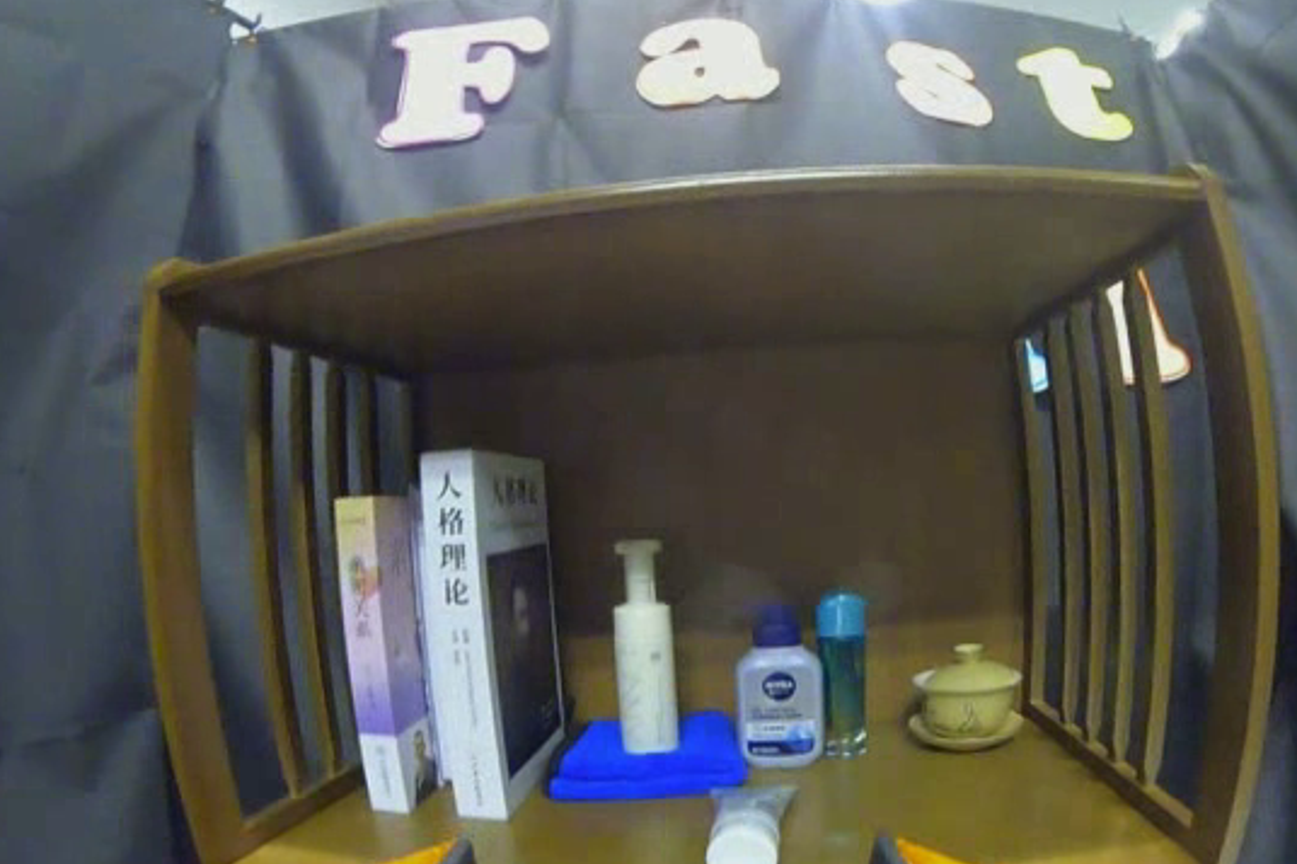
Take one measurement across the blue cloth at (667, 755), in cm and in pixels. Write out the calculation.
Actual size ≈ 12.4 cm
Edge pixels: (557, 767), (735, 748)
Size in the image = √((735 - 557)² + (767 - 748)²) = 179 px
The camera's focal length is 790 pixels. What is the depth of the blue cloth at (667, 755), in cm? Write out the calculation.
Distance = focal length · actual size / size in the image = 790 · 12.4 / 179 = 54.7 cm
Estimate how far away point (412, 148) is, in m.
0.946
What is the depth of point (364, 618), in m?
0.487
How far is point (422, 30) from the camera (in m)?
0.948
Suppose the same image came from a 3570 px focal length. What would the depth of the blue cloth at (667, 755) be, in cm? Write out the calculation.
Distance = focal length · actual size / size in the image = 3570 · 12.4 / 179 = 247.3 cm
